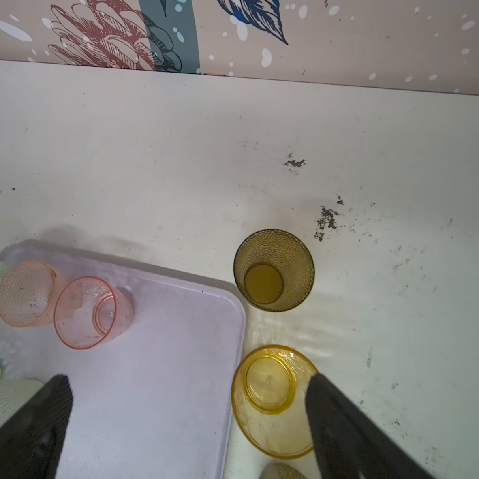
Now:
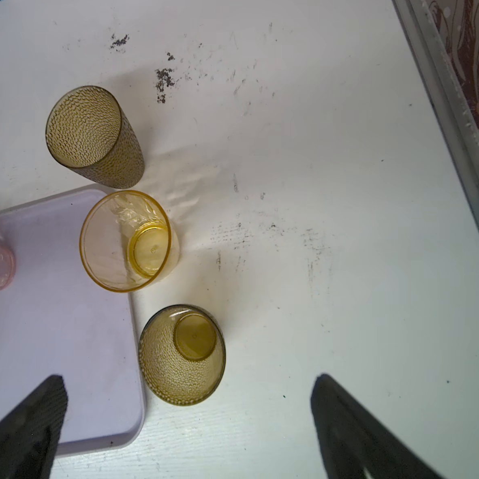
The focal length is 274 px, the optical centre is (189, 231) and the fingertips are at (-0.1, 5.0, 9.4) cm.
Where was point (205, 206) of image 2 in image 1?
[333, 364]
